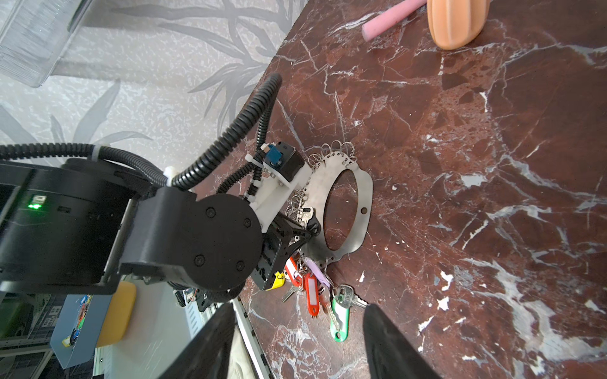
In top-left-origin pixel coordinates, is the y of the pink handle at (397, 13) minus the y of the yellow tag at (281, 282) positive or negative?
negative
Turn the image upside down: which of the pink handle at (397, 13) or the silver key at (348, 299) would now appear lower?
the pink handle
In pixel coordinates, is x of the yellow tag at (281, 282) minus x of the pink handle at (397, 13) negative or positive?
negative
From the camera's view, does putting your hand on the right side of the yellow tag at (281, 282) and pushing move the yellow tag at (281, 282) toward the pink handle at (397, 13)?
no
